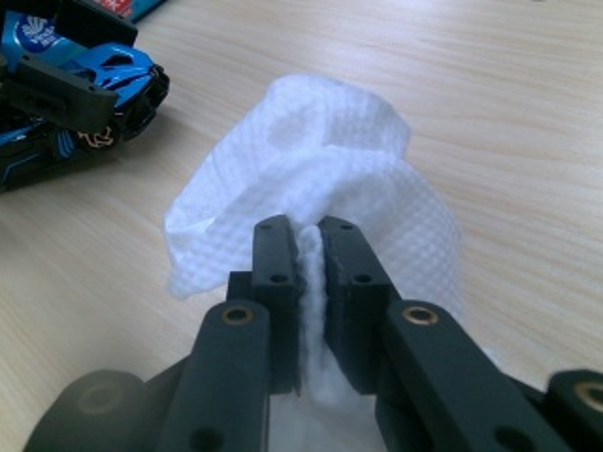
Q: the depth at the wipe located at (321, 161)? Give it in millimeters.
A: 118 mm
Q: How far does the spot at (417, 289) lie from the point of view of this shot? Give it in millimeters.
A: 125 mm
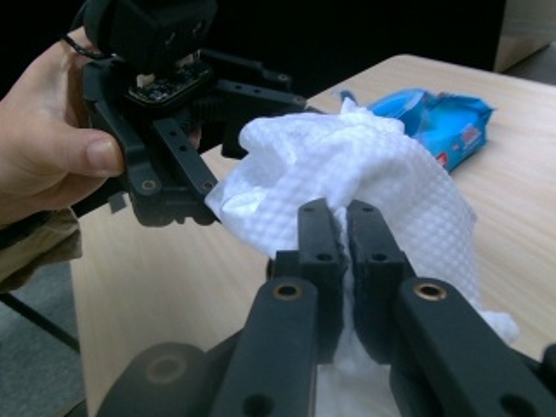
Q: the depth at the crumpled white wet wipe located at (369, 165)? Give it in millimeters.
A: 109 mm
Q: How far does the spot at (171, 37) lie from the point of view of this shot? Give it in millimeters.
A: 159 mm
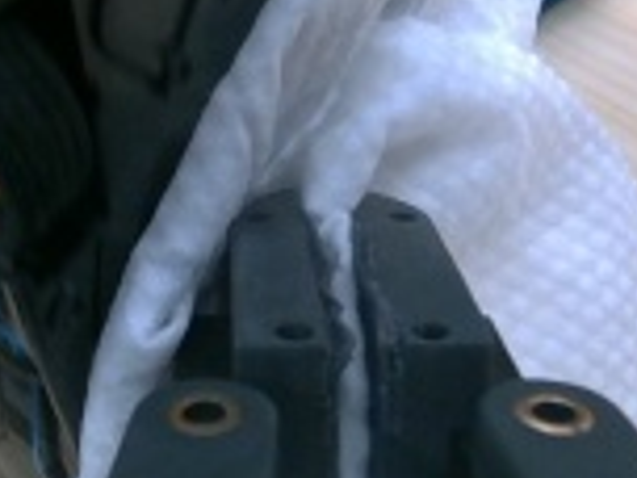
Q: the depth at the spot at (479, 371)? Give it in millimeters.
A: 79 mm
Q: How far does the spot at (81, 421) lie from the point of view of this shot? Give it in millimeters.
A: 101 mm
